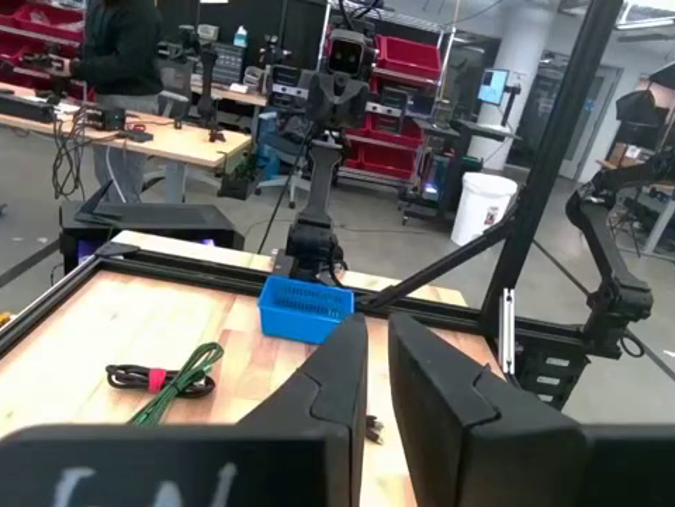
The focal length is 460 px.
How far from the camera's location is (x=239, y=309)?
30.94 inches

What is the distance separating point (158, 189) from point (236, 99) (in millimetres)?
1310

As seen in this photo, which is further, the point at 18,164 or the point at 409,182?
the point at 409,182

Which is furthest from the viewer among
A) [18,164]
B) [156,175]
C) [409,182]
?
[409,182]

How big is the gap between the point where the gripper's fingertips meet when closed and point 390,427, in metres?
0.533

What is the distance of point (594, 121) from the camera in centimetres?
487.8

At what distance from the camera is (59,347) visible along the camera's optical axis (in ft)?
1.989

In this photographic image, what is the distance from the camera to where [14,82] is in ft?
7.582

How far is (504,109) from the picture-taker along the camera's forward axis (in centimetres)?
408.9

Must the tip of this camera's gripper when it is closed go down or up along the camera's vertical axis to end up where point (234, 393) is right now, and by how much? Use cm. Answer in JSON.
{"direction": "down", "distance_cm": 16.4}

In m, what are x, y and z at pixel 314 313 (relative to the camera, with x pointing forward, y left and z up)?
(0.810, 0.041, -0.106)

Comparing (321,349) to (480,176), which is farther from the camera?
(480,176)

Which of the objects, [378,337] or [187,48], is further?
[187,48]

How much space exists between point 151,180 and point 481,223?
101.28 inches

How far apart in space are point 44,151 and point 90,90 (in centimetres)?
220.7

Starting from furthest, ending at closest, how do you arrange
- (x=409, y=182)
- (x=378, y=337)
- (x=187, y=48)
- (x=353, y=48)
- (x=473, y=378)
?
(x=409, y=182)
(x=187, y=48)
(x=378, y=337)
(x=353, y=48)
(x=473, y=378)

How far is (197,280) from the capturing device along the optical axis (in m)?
0.826

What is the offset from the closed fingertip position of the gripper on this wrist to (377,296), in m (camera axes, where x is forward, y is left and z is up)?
(0.733, -0.064, -0.059)

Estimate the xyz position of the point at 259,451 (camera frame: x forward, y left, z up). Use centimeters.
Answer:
(3.5, 0.6, -1.5)

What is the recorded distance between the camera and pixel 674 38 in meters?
4.379

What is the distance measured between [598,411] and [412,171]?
2710mm

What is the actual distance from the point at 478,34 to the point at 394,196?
1775 millimetres

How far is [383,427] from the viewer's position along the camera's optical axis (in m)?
0.594

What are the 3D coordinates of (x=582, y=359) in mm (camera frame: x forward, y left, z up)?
(887, -483, -209)

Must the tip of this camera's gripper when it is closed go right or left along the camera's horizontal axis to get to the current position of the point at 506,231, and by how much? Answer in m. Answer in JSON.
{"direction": "right", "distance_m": 0.284}

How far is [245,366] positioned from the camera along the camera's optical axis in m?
0.650

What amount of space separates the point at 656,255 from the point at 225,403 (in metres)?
5.317
